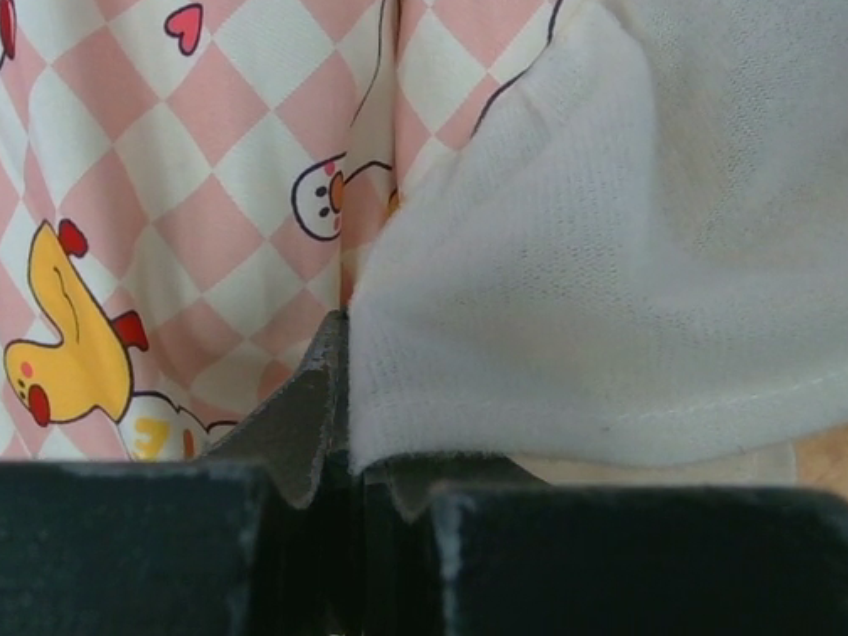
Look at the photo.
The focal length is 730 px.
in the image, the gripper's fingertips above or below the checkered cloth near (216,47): Below.
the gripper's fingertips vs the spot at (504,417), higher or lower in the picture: Higher.
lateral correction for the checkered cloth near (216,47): Left.
